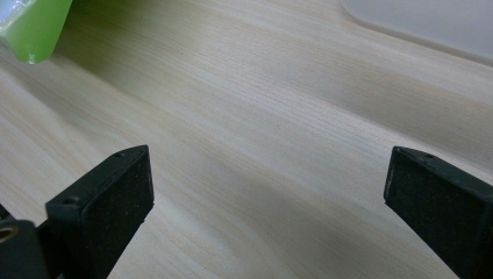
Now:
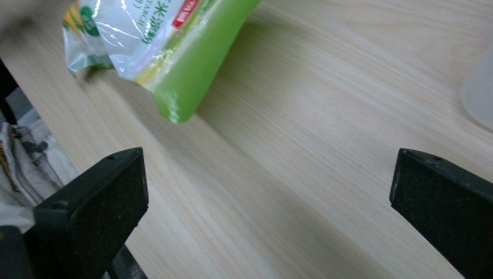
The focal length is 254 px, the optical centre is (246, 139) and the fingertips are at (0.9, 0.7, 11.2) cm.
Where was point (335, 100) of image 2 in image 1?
[229, 29]
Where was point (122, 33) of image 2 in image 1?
out of view
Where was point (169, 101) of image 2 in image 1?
[25, 46]
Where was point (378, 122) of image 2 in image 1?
[271, 41]
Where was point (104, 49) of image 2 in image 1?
out of view
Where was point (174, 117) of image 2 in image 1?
[32, 58]
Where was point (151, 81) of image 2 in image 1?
[4, 27]
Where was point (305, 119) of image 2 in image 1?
[201, 54]
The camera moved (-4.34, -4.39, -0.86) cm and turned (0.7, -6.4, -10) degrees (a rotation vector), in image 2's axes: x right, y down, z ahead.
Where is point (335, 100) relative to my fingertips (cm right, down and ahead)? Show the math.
Match in image 1: (229, 29)
Lens distortion: small
Corrected for the turn = (229, 29) rotated by (-0.7, 6.4, 10) degrees = (276, 34)
Disparity in y = 34 - 100 = -66 px
Pixels from centre = 34 - 139 = -105 px
Depth = (focal length · move down - pixels from centre · move ahead) / disparity = (254 · (-4.39) - (-105) · (-0.86)) / (-66) = (-1115.06 - 90.3) / (-66) = -1205.36 / (-66) = 18.3 cm
Right of the camera = (x - centre x) · depth / focal length = (335 - 246) · 18.3 / 254 = 6.4 cm
Down from the camera = (y - centre y) · depth / focal length = (100 - 139) · 18.3 / 254 = -2.8 cm
From the fingertips = (right, down, depth) - fingertips = (6.4, -2.8, 18.3) - (0.9, 0.7, 11.2) = (5.5, -3.5, 7.1) cm
Between the fingers? no
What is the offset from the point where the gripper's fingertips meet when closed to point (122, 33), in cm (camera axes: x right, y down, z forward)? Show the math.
Match in image 1: out of view, so can't triangulate
Estimated depth ≈ 19.7 cm
Right of the camera = (x - centre x) · depth / focal length = (122 - 246) · 19.7 / 254 = -9.6 cm
Down from the camera = (y - centre y) · depth / focal length = (33 - 139) · 19.7 / 254 = -8.2 cm
From the fingertips = (right, down, depth) - fingertips = (-9.6, -8.2, 19.7) - (0.9, 0.7, 11.2) = (-10.5, -8.9, 8.5) cm
Between the fingers? no
